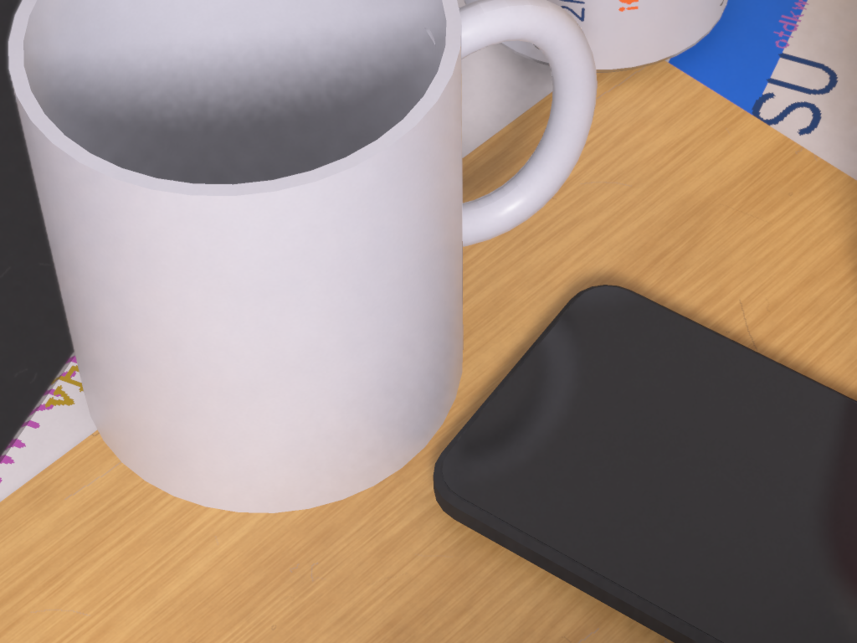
the spot at <416, 419> camera depth: 468 mm.
further back: the spot at <602, 202> or the mug near <286, 278>: The spot at <602, 202>.
straight-line distance the spot at <416, 419> to the spot at <312, 323>: 56 mm.
nearest to cam (the spot at <700, 492>|the spot at <848, 4>): The spot at <700, 492>.
